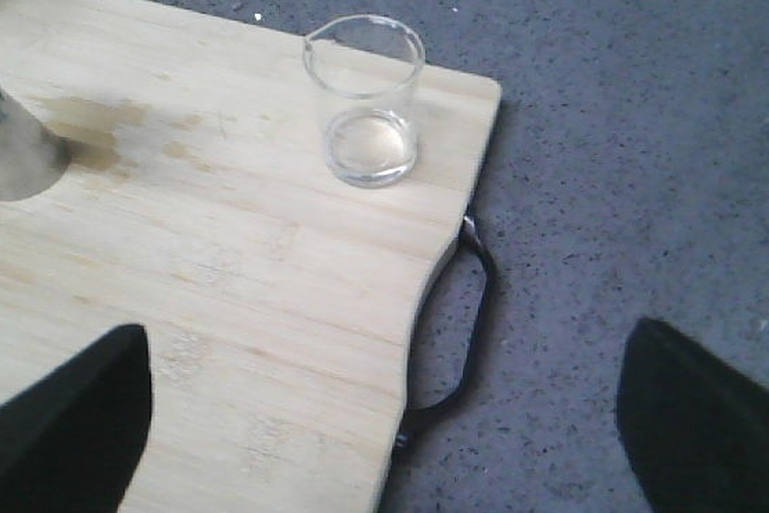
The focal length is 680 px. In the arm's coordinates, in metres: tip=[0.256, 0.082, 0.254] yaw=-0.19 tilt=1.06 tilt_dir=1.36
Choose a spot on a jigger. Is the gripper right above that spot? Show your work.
Jigger: pixel (18, 158)
Going straight down, the gripper lands: below the image
Gap right in the image ≈ -0.153 m
Gap up in the image ≈ 0.147 m
Image right, in the arm's axes = (cos(yaw), sin(yaw)) = (cos(-0.19), sin(-0.19)) = (0.982, -0.189)
Image up, in the arm's axes = (-sin(yaw), cos(yaw)) = (0.189, 0.982)
Move = gap right · image right + gap up · image up = -0.153 · (0.982, -0.189) + 0.147 · (0.189, 0.982) = (-0.122, 0.173) m
Goal = tip + move = (0.256, 0.082) + (-0.122, 0.173) = (0.134, 0.255) m
Length of the move = √((-0.122)² + 0.173²) = 0.212 m
Lined up (within 0.02 m)? 0.212 ≥ 0.02, so no
